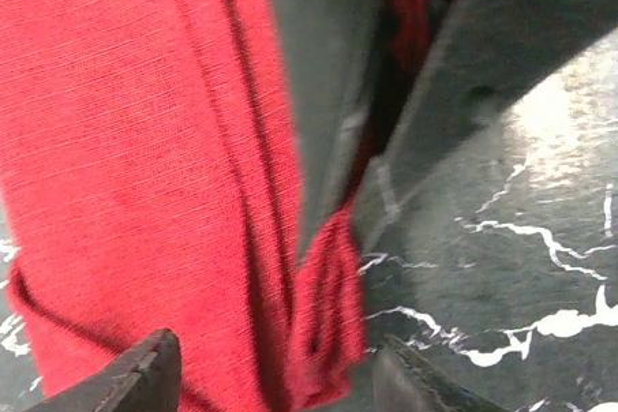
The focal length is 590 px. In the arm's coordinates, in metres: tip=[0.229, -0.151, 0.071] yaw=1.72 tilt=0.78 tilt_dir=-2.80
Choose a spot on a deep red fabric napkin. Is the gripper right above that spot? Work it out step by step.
Deep red fabric napkin: pixel (115, 42)
Where the gripper would land: (303, 311)
Error right in the picture: about -0.065 m
Error up in the picture: about 0.090 m
Picture right, in the arm's axes = (cos(yaw), sin(yaw)) = (cos(1.72), sin(1.72)) = (-0.149, 0.989)
Picture up, in the arm's axes = (-sin(yaw), cos(yaw)) = (-0.989, -0.149)
Move = error right * picture right + error up * picture up = -0.065 * (-0.149, 0.989) + 0.090 * (-0.989, -0.149) = (-0.079, -0.078) m
Target = tip + move = (0.229, -0.151) + (-0.079, -0.078) = (0.150, -0.229) m
Distance to move = sqrt((-0.079)^2 + (-0.078)^2) = 0.111 m
Lined up (within 0.02 m)? 0.111 >= 0.02, so no
